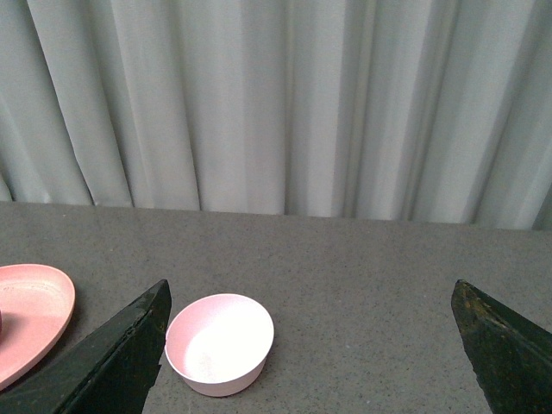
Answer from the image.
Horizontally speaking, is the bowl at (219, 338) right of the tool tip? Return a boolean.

false

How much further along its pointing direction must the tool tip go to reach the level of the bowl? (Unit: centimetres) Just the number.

22

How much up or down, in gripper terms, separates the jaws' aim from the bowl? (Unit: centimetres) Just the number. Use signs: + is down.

+29

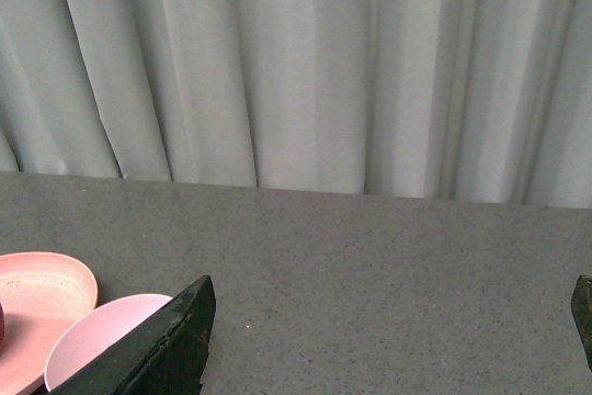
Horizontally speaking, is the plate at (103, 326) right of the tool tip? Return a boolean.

false

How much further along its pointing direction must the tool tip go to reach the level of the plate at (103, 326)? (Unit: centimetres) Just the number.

21

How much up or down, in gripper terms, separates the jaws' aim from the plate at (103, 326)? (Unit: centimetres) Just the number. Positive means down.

+25

